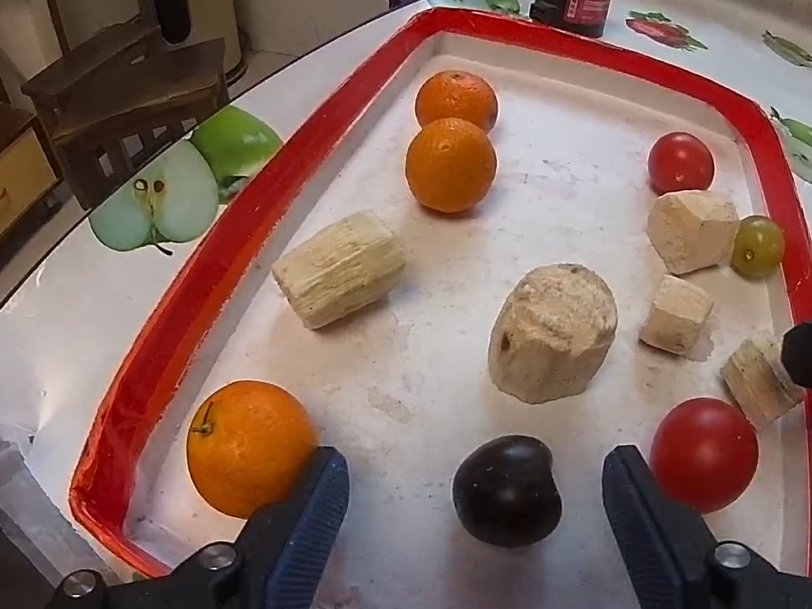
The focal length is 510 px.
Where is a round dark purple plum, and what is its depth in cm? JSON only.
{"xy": [506, 490], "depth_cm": 11.2}
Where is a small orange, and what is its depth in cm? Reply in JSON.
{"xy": [249, 448], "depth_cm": 10.6}
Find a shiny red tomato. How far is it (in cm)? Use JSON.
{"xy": [703, 453], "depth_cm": 11.9}
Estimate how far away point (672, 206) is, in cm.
17.7
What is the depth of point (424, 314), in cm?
16.5
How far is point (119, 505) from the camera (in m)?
0.10
